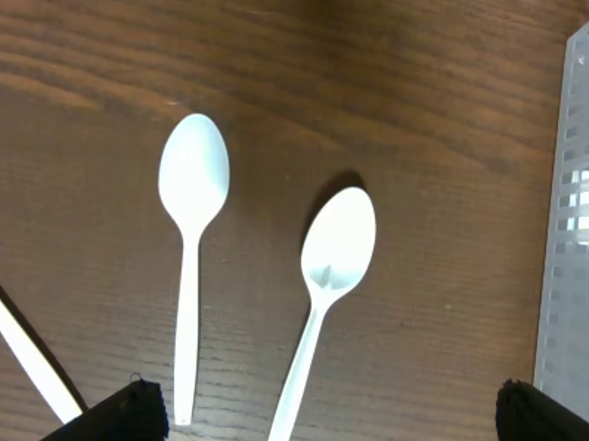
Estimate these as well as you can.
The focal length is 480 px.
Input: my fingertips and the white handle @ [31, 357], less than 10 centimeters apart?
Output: No
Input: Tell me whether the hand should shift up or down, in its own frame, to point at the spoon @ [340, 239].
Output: In the tool frame, pointing straight at the spoon @ [340, 239] requires the gripper to move down.
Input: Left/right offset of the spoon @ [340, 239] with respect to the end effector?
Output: I'd say 0.9 centimeters to the right.
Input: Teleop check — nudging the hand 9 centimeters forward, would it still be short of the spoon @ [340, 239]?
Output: Yes
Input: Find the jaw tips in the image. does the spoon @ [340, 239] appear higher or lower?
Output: The spoon @ [340, 239] is higher in the image.
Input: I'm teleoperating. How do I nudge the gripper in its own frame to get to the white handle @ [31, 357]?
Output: You'd move 15.4 centimeters to the left, 9.4 centimeters down and 12.6 centimeters forward.
